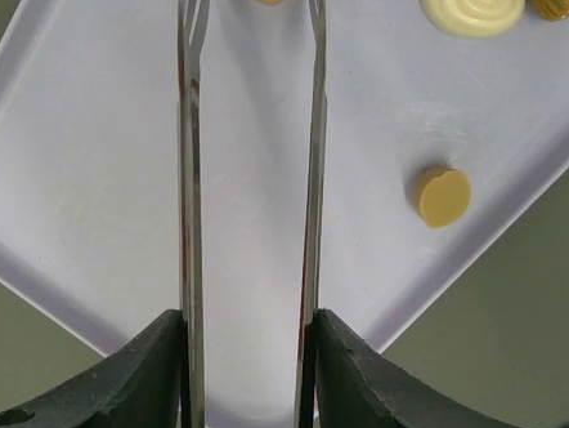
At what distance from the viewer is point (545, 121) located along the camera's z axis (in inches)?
8.57

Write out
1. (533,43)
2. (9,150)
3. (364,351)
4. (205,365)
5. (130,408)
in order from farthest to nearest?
(205,365), (9,150), (533,43), (364,351), (130,408)

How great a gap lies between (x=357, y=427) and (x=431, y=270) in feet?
0.54

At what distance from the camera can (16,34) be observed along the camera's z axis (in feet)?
0.72

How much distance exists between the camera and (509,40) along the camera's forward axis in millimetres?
211

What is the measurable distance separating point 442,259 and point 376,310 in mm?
39

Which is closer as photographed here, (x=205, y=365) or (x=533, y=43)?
(x=533, y=43)

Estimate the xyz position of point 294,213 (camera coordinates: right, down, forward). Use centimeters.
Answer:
(0.4, 0.0, 23.6)

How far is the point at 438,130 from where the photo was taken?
0.22 metres

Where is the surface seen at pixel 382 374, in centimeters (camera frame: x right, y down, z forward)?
(1.9, 3.0, 9.4)

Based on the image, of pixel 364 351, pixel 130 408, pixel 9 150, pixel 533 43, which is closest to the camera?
pixel 130 408

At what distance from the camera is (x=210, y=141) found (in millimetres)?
231

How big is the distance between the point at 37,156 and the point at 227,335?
12.8cm

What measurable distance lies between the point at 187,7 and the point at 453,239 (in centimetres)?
15.5

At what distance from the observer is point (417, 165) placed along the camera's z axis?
0.742 ft

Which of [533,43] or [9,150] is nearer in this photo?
[533,43]

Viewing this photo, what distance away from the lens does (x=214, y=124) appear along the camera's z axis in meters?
0.23

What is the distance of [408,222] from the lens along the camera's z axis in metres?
0.23

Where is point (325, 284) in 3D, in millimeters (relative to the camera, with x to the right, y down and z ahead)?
(19, 34, 244)

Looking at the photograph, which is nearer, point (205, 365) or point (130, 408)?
point (130, 408)

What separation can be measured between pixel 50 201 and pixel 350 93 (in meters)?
0.15

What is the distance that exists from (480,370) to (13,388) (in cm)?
25.8

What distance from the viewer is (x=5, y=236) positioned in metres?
0.25
